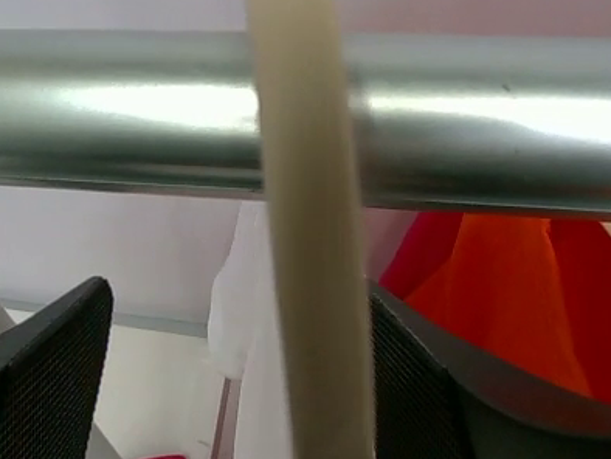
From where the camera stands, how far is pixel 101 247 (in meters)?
0.528

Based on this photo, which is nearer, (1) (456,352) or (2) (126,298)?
(1) (456,352)

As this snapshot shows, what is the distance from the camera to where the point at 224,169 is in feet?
0.214

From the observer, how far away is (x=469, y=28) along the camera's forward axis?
12.13 inches

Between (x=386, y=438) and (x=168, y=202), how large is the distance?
364 millimetres

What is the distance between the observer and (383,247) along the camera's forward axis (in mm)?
462

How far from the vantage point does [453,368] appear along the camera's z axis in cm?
9.4

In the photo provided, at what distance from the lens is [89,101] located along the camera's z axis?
6.3 cm

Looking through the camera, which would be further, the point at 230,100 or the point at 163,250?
the point at 163,250

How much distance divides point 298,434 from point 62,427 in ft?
0.213

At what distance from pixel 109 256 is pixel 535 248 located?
0.411 metres

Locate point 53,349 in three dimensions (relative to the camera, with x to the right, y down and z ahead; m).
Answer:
(-0.044, 0.021, 0.103)

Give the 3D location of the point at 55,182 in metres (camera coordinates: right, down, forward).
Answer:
(-0.030, -0.006, 0.069)

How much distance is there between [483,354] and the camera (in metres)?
0.104

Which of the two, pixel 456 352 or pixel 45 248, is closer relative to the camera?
pixel 456 352

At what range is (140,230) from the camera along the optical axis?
1.624 ft
